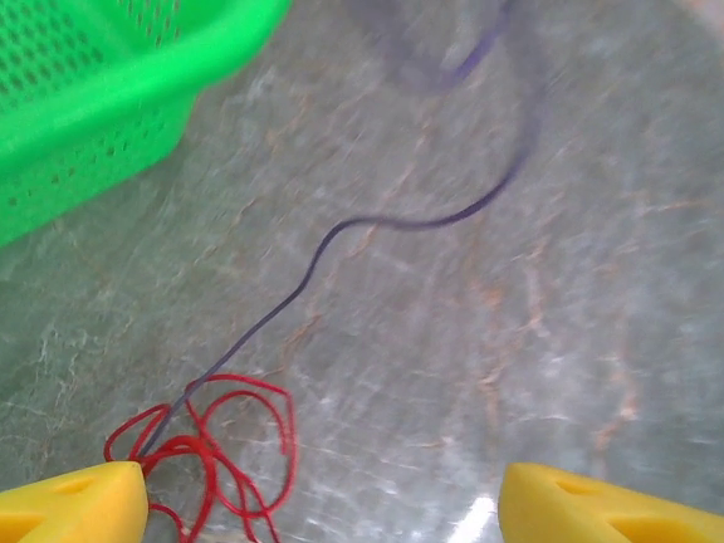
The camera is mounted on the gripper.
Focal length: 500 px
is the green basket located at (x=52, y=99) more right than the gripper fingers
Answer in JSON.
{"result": false}
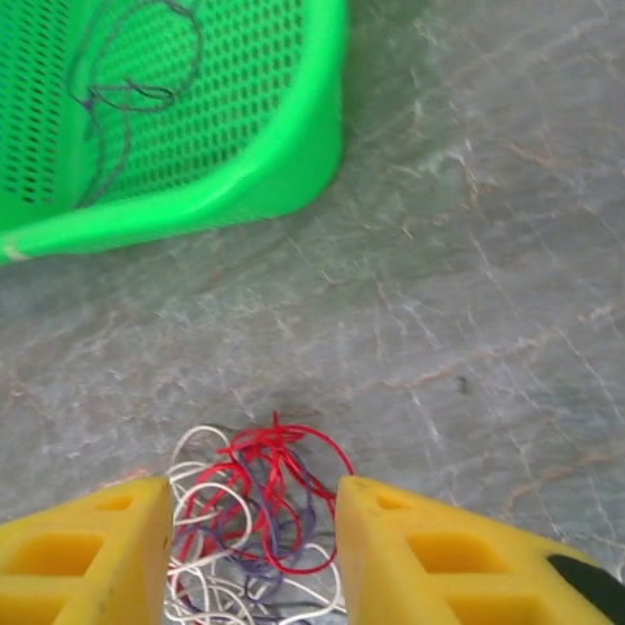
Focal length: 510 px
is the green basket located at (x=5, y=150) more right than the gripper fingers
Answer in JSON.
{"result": false}
